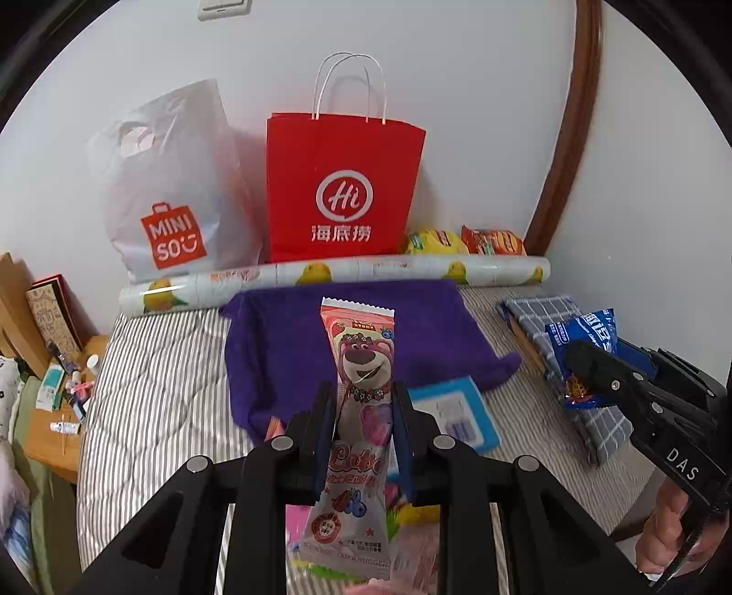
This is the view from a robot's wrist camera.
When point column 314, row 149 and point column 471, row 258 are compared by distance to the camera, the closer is point column 314, row 149.
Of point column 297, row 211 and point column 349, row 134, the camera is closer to point column 349, row 134.
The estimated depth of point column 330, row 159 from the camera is 34 centimeters.
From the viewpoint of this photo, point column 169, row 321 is 37 centimeters away.
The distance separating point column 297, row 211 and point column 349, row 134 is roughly 14 centimeters.
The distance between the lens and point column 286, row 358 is 35 centimeters.
